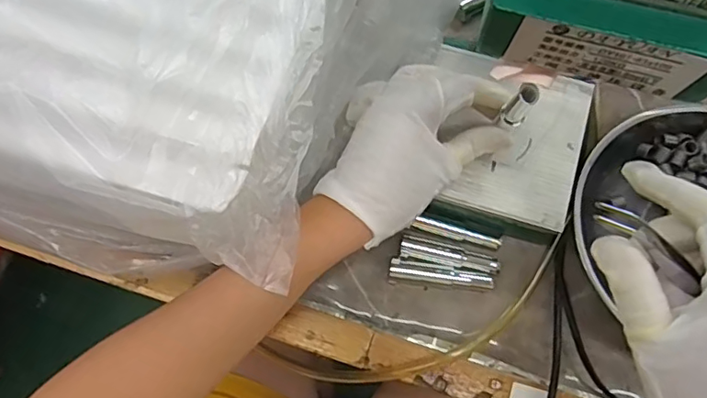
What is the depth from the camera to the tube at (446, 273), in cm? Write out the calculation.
Edge pixels: (389, 267), (494, 284)
True size parallel to the image plane ~ 8.1 cm
Size in pixels = sqrt((494 - 389)**2 + (284 - 267)**2) = 106 px
Focal length ~ 550 px
Depth = focal length * true size / size in pixels = 550 * 8.1 / 106 = 42.0 cm
